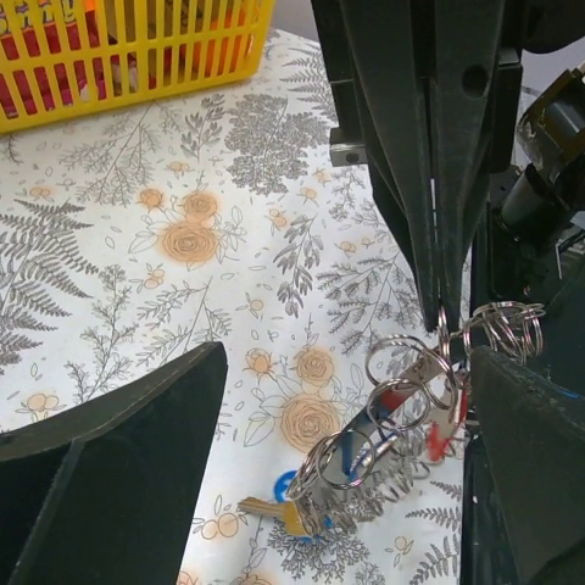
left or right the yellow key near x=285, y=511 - left
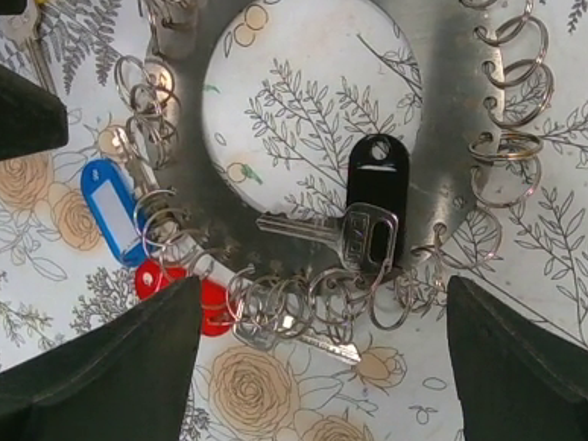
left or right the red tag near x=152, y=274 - left
